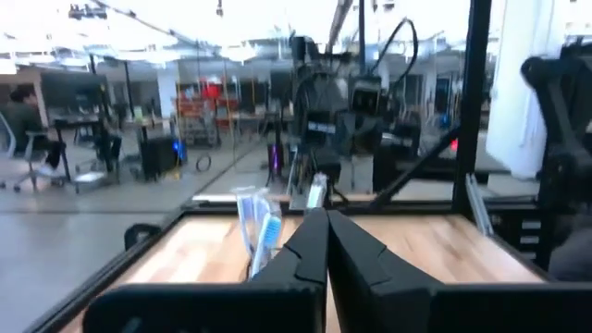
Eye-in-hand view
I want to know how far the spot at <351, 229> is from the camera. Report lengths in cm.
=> 8.6 cm
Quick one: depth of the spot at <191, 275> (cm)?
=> 48.8 cm
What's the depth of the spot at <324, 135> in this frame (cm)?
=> 52.4 cm
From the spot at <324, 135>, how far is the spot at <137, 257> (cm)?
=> 40.0 cm
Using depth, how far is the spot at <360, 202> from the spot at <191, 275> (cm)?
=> 42.6 cm
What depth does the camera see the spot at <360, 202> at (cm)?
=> 74.2 cm
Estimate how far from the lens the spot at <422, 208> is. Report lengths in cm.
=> 71.8 cm
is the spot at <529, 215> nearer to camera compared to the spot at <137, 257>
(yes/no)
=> no
